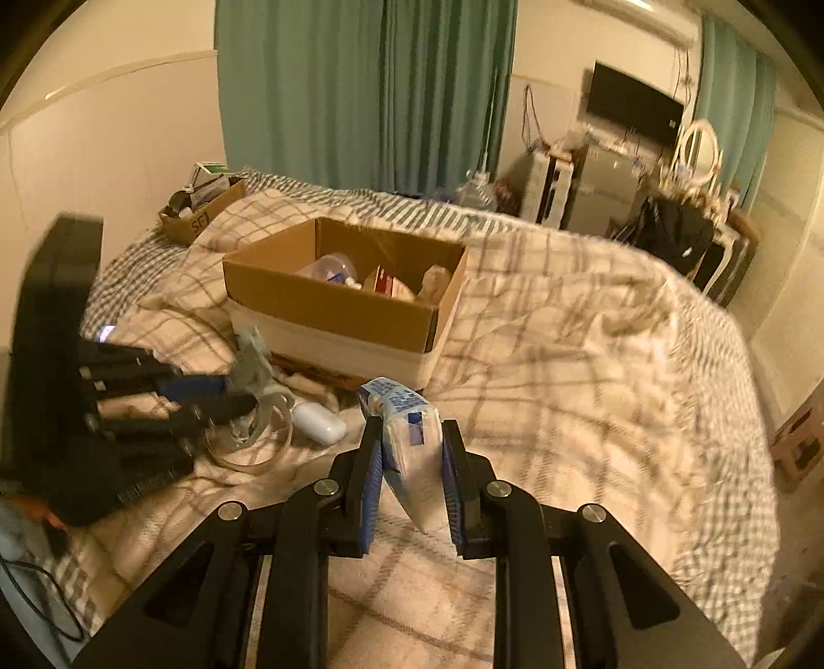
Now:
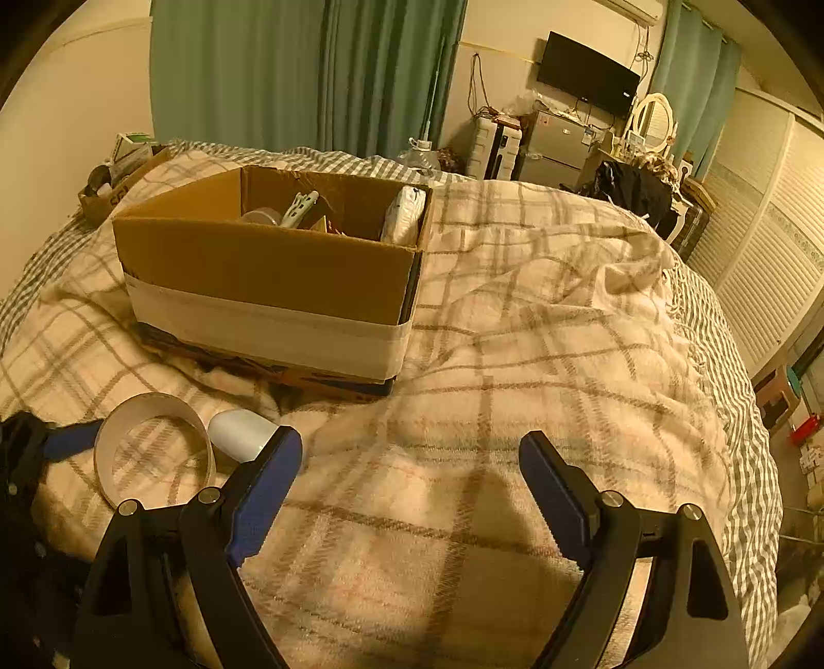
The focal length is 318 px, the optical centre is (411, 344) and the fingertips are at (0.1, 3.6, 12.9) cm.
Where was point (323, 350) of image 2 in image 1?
[373, 367]
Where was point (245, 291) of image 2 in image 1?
[320, 323]
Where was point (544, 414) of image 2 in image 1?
[512, 418]
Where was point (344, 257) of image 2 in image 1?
[387, 308]
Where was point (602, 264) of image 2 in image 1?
[601, 311]
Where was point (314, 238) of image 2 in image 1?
[372, 296]
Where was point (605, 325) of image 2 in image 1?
[589, 363]
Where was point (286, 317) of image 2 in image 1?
[350, 343]
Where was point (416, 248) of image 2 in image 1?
[436, 306]
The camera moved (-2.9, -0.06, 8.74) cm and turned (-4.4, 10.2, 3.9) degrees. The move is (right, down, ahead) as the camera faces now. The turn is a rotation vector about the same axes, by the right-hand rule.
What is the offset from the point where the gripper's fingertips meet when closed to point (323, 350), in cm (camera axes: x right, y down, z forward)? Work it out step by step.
In image 1: (373, 367)
Lens distortion: small
Without the rotation = (373, 367) rotated by (4.4, -10.2, -3.9) degrees = (315, 347)
Parallax in x = 315 − 323 = -8 px, too small to triangulate
Depth ≈ 17.8 cm
Right of the camera ≈ -5.1 cm
Down from the camera ≈ 0.4 cm
Offset = (right, down, depth) − fingertips = (-5.1, 0.4, 17.8) − (0.1, 3.6, 12.9) = (-5.2, -3.2, 4.9) cm
If I closed now, would that point be between the fingertips? no
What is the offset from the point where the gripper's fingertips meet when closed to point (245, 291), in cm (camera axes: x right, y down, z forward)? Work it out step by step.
In image 1: (320, 323)
Lens distortion: too large to triangulate
Depth ≈ 15.5 cm
Right of the camera ≈ -9.0 cm
Down from the camera ≈ -2.9 cm
Offset = (right, down, depth) − fingertips = (-9.0, -2.9, 15.5) − (0.1, 3.6, 12.9) = (-9.1, -6.5, 2.6) cm
If I closed now, would that point be between the fingertips? no
